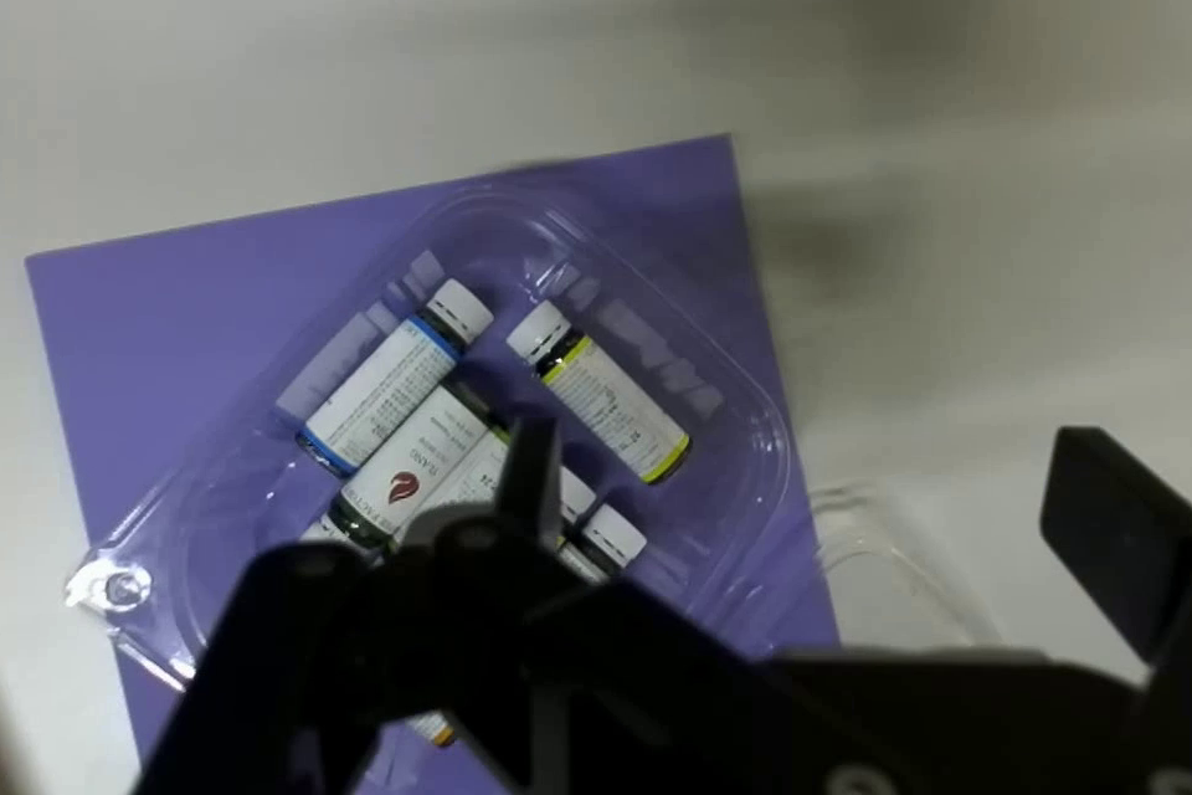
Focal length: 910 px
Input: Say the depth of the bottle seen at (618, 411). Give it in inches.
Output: 13.1 inches.
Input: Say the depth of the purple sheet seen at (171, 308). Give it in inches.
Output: 12.6 inches.
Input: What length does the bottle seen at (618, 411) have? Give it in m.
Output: 0.078 meters.
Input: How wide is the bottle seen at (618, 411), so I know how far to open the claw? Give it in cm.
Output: 2.3 centimeters.
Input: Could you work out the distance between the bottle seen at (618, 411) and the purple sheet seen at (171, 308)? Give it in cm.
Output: 16.2 centimeters.
